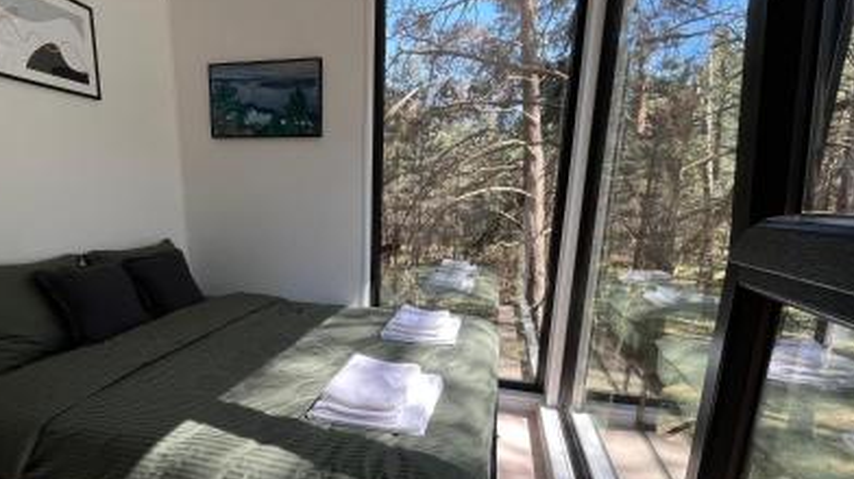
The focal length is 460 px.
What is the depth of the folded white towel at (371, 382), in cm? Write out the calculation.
Edges: (326, 385), (406, 400)
Physical size ~ 28.1 cm
Size in pixels = sqrt((406 - 326)**2 + (400 - 385)**2) = 81 px
Depth = focal length * physical size / size in pixels = 460 * 28.1 / 81 = 159.6 cm
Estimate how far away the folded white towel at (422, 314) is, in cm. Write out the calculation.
Edges: (395, 312), (448, 319)
Physical size ~ 27.5 cm
Size in pixels = sqrt((448 - 395)**2 + (319 - 312)**2) = 53 px
Depth = focal length * physical size / size in pixels = 460 * 27.5 / 53 = 238.7 cm
